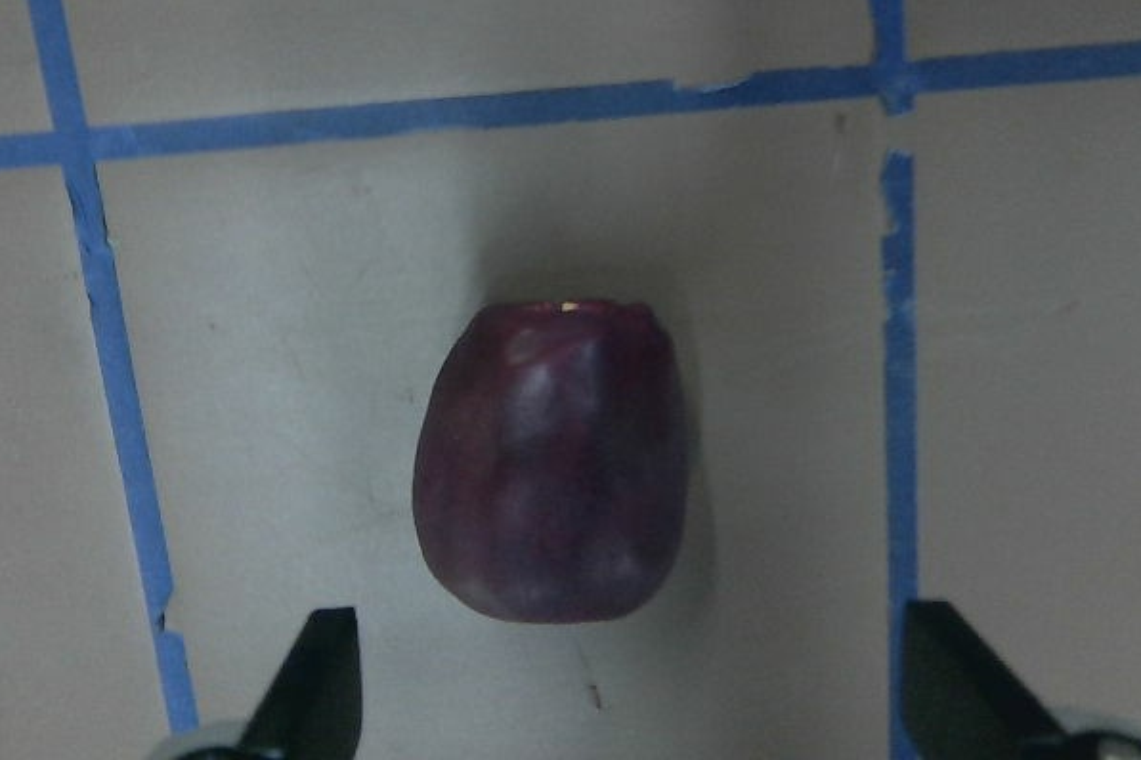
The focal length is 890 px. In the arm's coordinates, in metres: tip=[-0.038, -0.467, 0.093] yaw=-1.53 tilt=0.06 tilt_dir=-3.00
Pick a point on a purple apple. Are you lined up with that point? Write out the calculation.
Purple apple: pixel (553, 443)
Spot straight below the gripper: (605, 493)
Error right in the picture ~ -0.012 m
Error up in the picture ~ 0.014 m
Picture right, in the arm's axes = (cos(yaw), sin(yaw)) = (cos(-1.53), sin(-1.53)) = (0.041, -0.999)
Picture up, in the arm's axes = (-sin(yaw), cos(yaw)) = (0.999, 0.041)
Move = error right * picture right + error up * picture up = -0.012 * (0.041, -0.999) + 0.014 * (0.999, 0.041) = (0.013, 0.013) m
New position = tip + move = (-0.038, -0.467) + (0.013, 0.013) = (-0.025, -0.454) m
Distance to move = sqrt(0.013**2 + 0.013**2) = 0.018 m
Lined up (within 0.02 m)? 0.018 < 0.02, so yes
